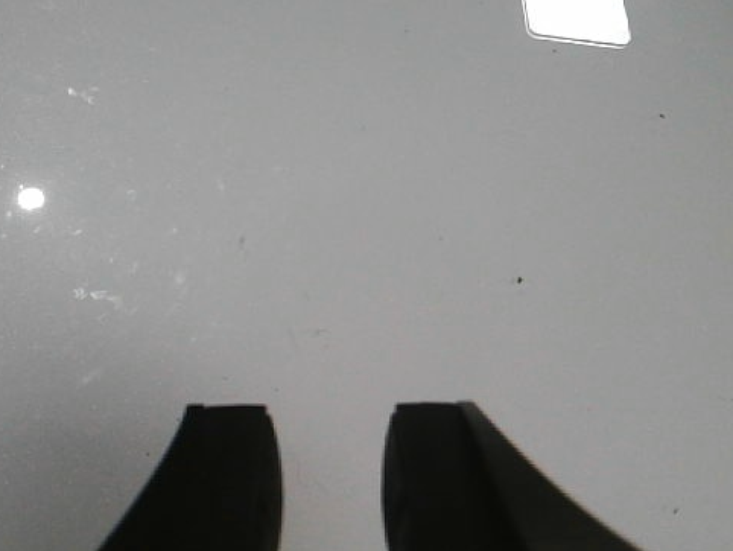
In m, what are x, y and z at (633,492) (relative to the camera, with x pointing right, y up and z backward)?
(0.127, -0.103, -0.372)

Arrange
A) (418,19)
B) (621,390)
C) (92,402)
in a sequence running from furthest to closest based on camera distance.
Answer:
(418,19) → (621,390) → (92,402)

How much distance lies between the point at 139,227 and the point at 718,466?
0.313 m

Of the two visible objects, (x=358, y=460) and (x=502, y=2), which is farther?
(x=502, y=2)

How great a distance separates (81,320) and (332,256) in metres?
0.130

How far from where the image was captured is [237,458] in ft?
0.299

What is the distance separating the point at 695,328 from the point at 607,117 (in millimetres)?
140

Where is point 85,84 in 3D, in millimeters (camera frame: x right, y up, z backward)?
(-158, 108, -412)

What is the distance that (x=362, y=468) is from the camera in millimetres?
350

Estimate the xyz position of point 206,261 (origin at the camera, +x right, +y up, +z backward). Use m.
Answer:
(-0.082, 0.007, -0.379)

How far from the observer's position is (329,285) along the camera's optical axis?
388 mm

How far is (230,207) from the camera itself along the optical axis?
1.298 ft

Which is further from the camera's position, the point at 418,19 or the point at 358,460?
the point at 418,19

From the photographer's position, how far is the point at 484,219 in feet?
1.393

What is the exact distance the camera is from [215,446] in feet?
0.307

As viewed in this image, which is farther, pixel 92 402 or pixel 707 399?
pixel 707 399

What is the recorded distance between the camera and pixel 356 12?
477 millimetres

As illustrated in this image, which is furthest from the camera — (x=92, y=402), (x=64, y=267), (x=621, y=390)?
(x=621, y=390)

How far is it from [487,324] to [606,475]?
0.090 m

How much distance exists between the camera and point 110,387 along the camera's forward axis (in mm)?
341

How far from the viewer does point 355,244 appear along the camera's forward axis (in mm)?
401

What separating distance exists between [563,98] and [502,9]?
0.252 feet

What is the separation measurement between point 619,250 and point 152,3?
31.1cm
